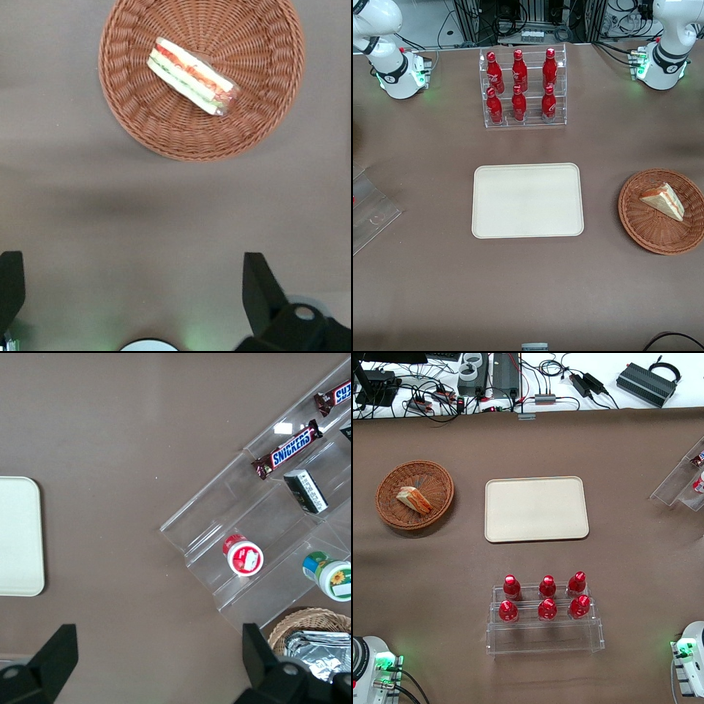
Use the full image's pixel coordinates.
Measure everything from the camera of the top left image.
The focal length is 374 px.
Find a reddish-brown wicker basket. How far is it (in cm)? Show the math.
Position in the image: (143, 8)
Edge pixels: (98, 56), (304, 56)
Size in pixels = 304 - 98 = 206 px
True size ≈ 29.0 cm
Distance = focal length * true size / size in pixels = 374 * 29.0 / 206 = 52.7 cm
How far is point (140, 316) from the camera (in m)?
0.686
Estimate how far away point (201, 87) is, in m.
0.482
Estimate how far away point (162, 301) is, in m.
0.678
